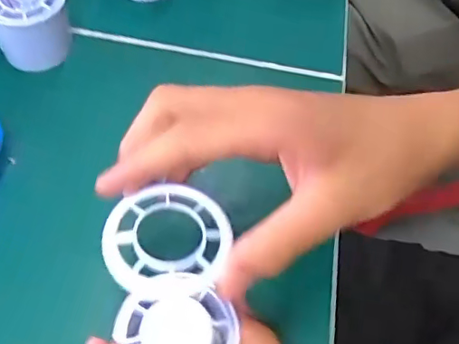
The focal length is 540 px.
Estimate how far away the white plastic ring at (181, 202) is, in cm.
23.9
